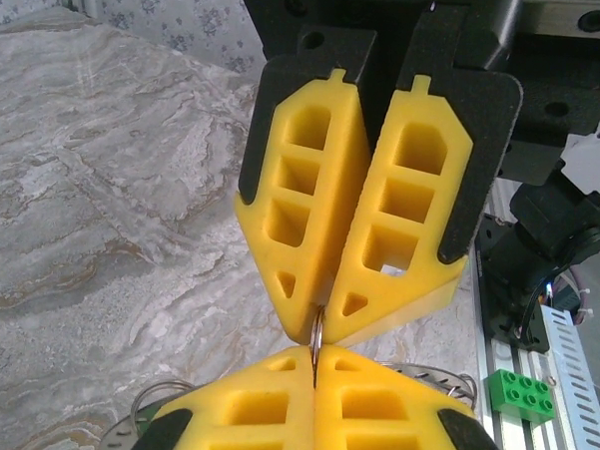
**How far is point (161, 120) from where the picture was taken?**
51 cm

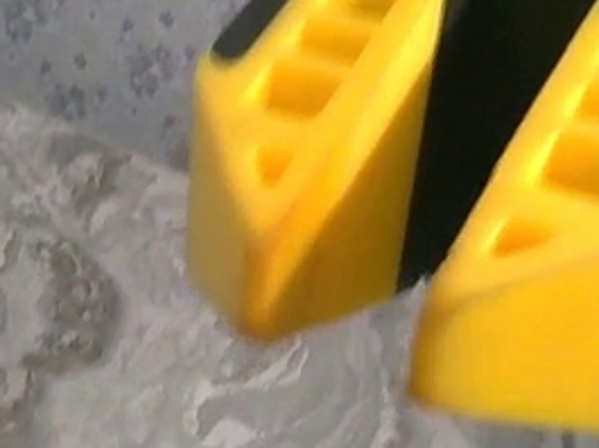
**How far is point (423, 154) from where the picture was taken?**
15 cm

